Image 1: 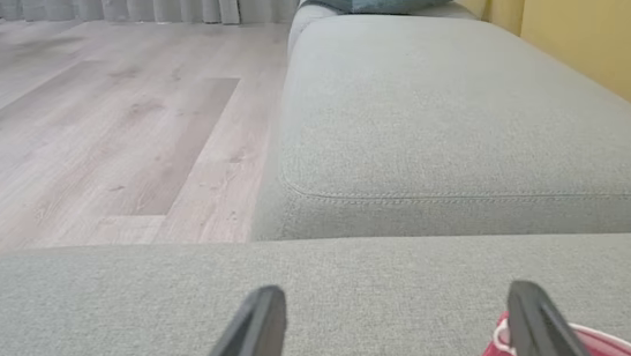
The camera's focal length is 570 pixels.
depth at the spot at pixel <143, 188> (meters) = 1.41
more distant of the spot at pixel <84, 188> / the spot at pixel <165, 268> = spot at pixel <84, 188>
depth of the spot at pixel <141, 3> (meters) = 3.71
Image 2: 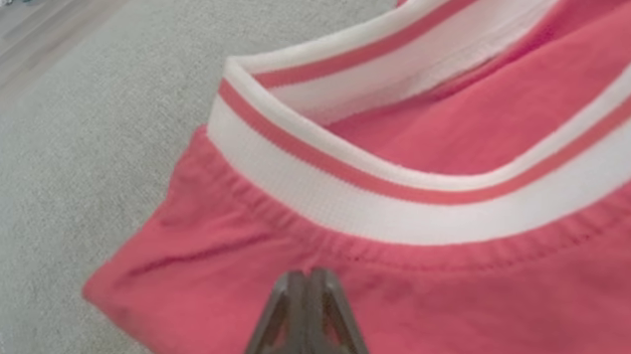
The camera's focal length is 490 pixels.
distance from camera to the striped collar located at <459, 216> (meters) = 0.10
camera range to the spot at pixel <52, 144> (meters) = 0.27
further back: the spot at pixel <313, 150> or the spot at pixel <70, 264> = spot at pixel <70, 264>
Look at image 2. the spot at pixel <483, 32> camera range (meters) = 0.12
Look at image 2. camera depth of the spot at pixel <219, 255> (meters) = 0.10
